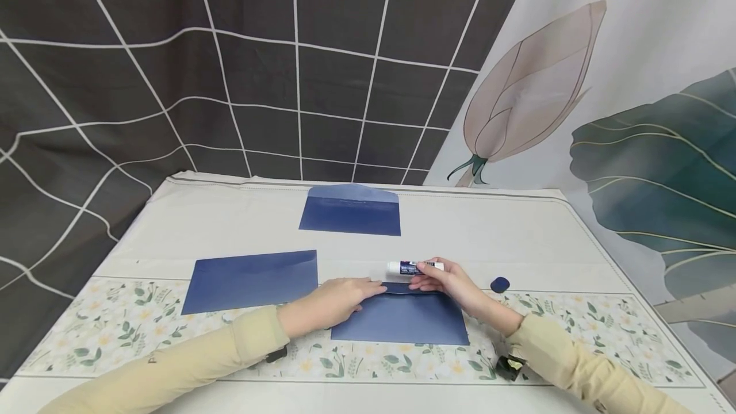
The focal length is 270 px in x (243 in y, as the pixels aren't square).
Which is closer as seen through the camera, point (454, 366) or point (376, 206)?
point (454, 366)

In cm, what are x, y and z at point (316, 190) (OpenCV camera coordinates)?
(-11.5, -4.4, 65.3)

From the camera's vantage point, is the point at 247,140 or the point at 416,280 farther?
the point at 247,140

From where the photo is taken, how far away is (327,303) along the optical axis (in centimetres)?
37.6

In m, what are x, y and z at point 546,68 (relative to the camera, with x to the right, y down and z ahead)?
(0.305, -0.257, 0.453)

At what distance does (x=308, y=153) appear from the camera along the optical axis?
60.3cm

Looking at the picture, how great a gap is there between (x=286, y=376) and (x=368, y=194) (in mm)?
426

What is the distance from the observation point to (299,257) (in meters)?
0.52

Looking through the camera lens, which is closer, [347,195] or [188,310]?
[188,310]

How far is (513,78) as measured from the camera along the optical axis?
1.589 feet

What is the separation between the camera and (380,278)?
1.629 ft

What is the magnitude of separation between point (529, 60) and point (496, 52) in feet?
0.21

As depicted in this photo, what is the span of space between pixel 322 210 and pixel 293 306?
287 mm

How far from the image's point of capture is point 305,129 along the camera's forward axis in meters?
0.55

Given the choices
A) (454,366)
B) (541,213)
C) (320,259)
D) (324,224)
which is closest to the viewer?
(454,366)

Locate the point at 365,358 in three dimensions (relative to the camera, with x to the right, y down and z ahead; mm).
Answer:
(2, 252, 405)

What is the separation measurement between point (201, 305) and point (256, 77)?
42.9cm

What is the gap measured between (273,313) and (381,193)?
0.40m

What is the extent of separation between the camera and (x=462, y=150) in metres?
0.62

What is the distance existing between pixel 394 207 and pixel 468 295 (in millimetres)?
287

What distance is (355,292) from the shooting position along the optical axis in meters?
0.40

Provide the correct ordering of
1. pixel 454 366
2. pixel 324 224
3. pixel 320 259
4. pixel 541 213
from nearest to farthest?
pixel 454 366
pixel 320 259
pixel 324 224
pixel 541 213

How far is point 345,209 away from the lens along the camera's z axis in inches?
24.46
